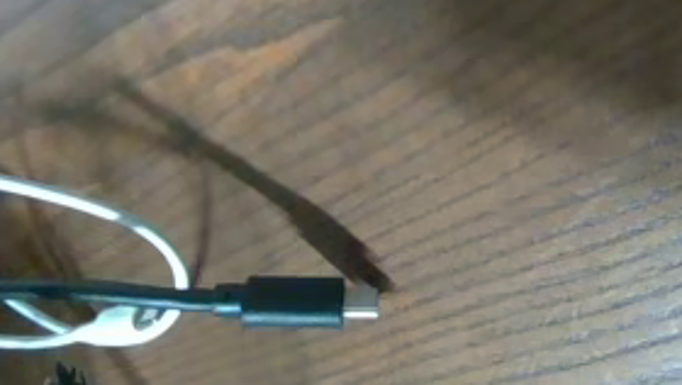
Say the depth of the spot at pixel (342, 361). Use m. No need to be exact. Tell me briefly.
The spot at pixel (342, 361) lies at roughly 0.17 m from the camera.
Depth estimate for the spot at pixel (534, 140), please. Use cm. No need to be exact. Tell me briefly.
The camera sees the spot at pixel (534, 140) at a depth of 13 cm.
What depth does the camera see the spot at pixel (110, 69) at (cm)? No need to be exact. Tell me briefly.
Relative to the camera, the spot at pixel (110, 69) sits at a depth of 21 cm.
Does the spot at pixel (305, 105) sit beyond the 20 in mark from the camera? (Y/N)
N.
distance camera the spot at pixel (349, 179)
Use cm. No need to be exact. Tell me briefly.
From where the picture was taken, the spot at pixel (349, 179) is about 16 cm away.
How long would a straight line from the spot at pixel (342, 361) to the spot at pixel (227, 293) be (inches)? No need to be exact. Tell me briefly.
The spot at pixel (342, 361) and the spot at pixel (227, 293) are 1 in apart.
